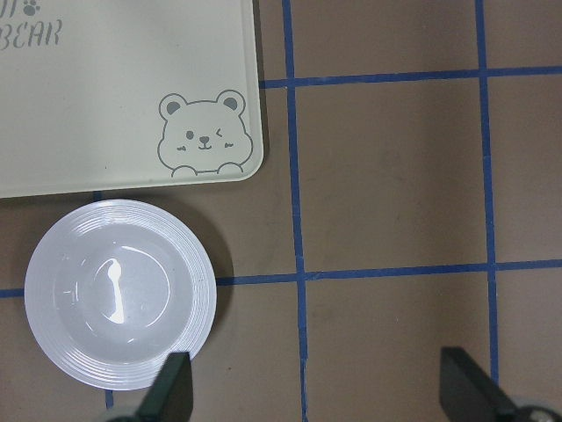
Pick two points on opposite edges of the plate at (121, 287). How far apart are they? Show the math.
Real size ≈ 22.1 cm
Edge pixels: (38, 343), (199, 243)
Size in the image = √((199 − 38)² + (343 − 243)²) = 190 px
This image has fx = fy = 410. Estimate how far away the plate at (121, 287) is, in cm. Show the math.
Distance = focal length × real size / size in the image = 410 × 22.1 / 190 = 47.7 cm
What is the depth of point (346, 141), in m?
0.50
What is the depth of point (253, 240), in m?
0.50
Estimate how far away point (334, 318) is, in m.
0.51
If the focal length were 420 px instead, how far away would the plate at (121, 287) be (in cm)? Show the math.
Distance = focal length × real size / size in the image = 420 × 22.1 / 190 = 48.9 cm
